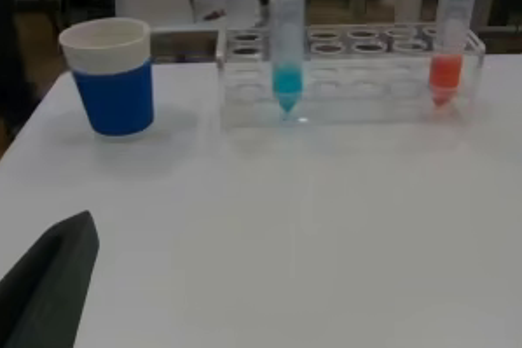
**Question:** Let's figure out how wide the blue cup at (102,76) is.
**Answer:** approx. 6.4 cm

